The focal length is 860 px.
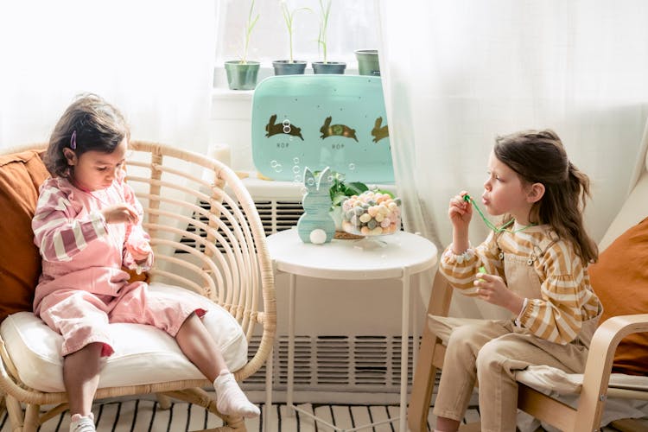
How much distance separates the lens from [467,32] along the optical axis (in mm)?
2352

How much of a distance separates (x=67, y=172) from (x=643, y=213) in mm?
1492

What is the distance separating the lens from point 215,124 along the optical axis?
259 cm

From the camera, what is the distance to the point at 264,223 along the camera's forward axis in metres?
2.52

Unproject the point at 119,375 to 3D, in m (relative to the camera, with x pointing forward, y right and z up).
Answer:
(1.81, -0.43, -0.34)

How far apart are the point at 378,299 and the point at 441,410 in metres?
0.60

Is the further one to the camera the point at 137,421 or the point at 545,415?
the point at 137,421

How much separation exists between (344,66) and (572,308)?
1155 mm

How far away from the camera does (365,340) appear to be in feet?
8.47

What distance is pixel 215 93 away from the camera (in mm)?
2561

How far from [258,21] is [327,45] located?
228 millimetres

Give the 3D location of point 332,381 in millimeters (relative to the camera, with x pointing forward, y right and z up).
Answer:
(2611, 25, -504)

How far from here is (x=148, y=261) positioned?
2.10 metres

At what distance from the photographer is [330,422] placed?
8.09 ft

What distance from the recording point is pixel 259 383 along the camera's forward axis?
2.59 meters

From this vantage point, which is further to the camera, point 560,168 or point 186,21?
point 186,21

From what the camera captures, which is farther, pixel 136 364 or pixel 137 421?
pixel 137 421

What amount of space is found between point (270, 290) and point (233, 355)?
0.57 feet

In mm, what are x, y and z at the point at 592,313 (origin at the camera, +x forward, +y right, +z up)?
(1976, 619, -224)

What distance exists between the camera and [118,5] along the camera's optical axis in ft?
7.48

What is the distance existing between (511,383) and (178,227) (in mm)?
1036
